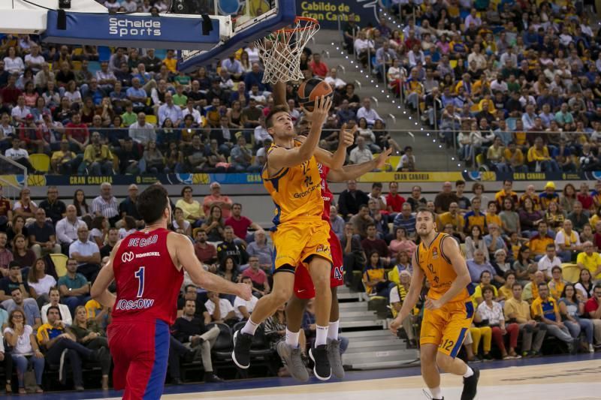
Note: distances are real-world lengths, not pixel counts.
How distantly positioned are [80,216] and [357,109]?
7988mm

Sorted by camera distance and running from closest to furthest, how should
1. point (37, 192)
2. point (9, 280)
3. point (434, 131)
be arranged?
point (9, 280) < point (37, 192) < point (434, 131)

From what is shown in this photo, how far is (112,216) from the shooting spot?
54.4 feet

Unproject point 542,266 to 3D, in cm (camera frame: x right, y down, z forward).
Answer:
(488, 133, 1803)

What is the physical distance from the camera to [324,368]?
25.6ft

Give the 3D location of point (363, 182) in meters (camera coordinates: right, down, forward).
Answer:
(1.44, -0.39, 20.38)

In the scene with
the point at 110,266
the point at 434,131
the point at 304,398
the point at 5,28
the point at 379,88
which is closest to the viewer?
the point at 110,266

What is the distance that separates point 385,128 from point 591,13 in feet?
49.4

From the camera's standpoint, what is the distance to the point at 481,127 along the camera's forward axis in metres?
21.5

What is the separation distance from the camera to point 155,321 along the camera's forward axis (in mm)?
6184

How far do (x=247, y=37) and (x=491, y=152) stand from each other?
1209 cm

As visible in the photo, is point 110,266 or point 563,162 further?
point 563,162

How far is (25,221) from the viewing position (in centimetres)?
1563

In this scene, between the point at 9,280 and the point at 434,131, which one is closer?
the point at 9,280

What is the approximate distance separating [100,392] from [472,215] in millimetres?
8697

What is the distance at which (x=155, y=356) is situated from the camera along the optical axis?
6.13 metres

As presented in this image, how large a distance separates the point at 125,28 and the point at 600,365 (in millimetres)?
8976

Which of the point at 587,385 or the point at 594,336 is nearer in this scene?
the point at 587,385

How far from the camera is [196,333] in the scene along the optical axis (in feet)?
46.4

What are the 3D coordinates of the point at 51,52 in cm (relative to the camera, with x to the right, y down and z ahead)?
(-568, -337, 2042)

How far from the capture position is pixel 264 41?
9.80 metres

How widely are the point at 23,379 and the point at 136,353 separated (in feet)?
25.9

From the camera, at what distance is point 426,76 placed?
2431 centimetres
